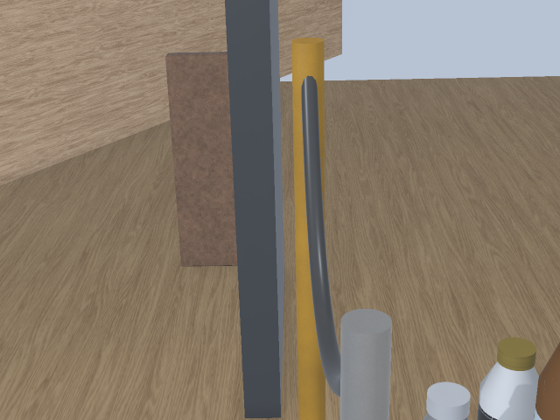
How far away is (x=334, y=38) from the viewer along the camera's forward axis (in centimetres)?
551.9

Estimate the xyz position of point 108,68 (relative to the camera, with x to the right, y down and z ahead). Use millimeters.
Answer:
(-786, -646, 3817)

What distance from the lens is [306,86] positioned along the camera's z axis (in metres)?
0.482

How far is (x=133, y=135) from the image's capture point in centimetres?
403.2

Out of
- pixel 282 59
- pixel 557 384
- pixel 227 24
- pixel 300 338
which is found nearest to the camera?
pixel 300 338

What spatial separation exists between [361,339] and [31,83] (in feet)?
11.210

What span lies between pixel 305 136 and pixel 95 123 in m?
3.461

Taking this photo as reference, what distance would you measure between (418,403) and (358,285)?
61.3cm

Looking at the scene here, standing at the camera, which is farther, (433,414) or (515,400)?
(515,400)

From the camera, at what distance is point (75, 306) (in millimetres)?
2456

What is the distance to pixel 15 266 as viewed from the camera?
2717 millimetres

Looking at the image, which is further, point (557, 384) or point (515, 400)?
point (515, 400)

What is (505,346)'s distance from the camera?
0.673m

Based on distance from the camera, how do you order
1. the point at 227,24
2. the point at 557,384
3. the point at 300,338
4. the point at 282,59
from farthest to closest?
the point at 282,59 > the point at 227,24 > the point at 557,384 > the point at 300,338

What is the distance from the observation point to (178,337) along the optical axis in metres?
2.282

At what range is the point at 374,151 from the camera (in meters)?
3.713

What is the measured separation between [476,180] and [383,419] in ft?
10.398

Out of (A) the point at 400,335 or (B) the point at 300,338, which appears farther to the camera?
(A) the point at 400,335

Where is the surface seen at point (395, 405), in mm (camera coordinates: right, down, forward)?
(274, 462, 1971)

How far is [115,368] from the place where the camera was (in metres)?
2.145

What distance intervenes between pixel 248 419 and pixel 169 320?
1.721 ft

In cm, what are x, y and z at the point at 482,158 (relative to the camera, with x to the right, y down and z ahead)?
(87.1, -22.0, 359.0)

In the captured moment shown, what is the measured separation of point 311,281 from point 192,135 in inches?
82.41
